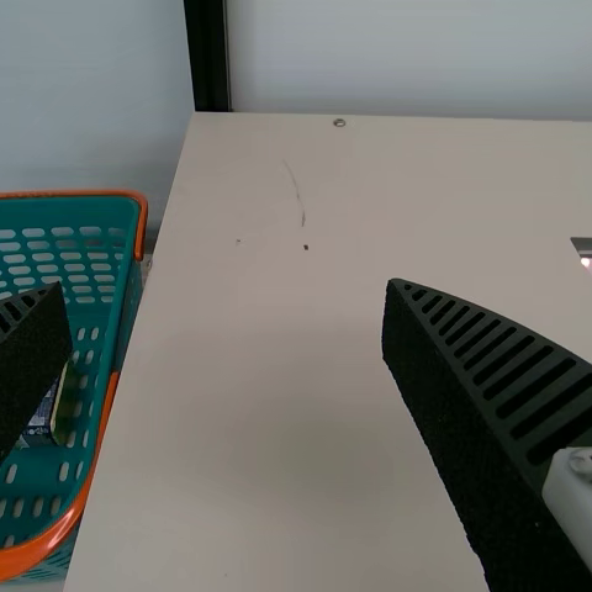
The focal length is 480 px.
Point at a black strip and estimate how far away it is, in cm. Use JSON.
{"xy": [205, 77], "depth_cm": 53.5}
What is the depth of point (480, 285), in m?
0.38
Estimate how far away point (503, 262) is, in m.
0.40
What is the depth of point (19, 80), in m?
0.59
